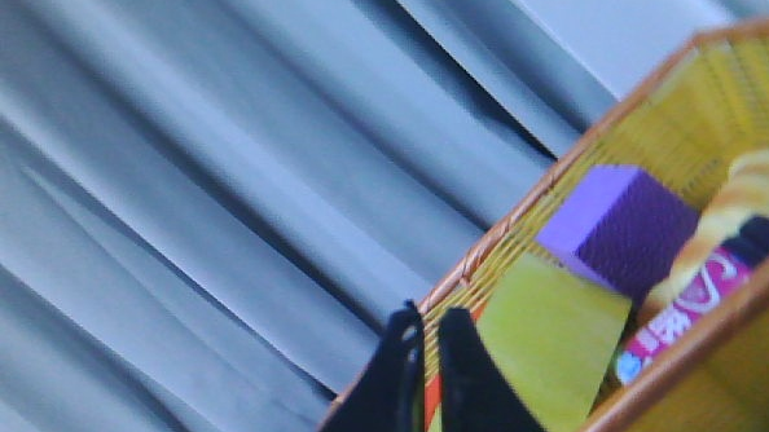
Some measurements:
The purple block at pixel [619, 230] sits 241 mm from the gripper's fingertips.
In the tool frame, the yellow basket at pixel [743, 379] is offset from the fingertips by 98 mm right, 53 mm down and 60 mm forward.
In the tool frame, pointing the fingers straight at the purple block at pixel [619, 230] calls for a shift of 108 mm right and 71 mm down.
